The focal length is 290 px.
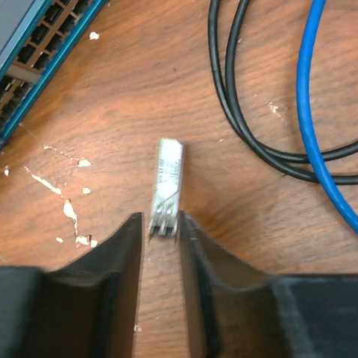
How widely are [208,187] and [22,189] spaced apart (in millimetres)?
135

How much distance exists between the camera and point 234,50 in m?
0.16

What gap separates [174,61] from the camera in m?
0.17

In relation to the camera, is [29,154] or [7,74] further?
[29,154]

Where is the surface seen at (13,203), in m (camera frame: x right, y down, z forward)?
(-0.122, 0.018, 0.208)

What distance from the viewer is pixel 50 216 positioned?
0.660ft

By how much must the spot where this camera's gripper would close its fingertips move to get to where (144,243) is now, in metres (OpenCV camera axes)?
(-0.012, 0.021, 0.037)

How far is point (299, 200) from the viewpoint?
0.16m

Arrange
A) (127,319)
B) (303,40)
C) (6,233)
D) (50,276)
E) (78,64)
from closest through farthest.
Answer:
1. (50,276)
2. (127,319)
3. (303,40)
4. (78,64)
5. (6,233)

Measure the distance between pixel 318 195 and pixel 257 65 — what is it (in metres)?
0.08

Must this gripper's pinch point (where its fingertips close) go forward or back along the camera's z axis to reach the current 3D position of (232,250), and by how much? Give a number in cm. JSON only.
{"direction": "forward", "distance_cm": 2.4}

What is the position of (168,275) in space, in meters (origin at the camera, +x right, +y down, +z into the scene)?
(-0.007, 0.061, 0.183)

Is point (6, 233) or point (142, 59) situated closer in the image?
point (142, 59)

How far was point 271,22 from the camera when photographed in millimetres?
161

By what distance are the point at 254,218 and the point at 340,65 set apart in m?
0.09

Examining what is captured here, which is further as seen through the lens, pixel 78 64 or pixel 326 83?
pixel 78 64

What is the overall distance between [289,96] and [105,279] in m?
0.14

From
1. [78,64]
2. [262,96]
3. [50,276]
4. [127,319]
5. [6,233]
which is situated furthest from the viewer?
[6,233]

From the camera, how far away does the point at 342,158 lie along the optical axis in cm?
15.7

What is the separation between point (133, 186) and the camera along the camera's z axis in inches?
7.29

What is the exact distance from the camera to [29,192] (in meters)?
0.20

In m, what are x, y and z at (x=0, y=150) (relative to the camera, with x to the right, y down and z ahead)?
(-0.130, -0.021, 0.207)

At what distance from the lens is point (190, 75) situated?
0.568 ft

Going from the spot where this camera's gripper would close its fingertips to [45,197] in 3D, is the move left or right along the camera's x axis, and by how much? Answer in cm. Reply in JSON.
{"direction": "left", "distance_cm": 8.5}

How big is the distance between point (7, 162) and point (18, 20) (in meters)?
0.10

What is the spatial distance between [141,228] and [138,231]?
0.050 ft

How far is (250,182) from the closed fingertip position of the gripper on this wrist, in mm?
57
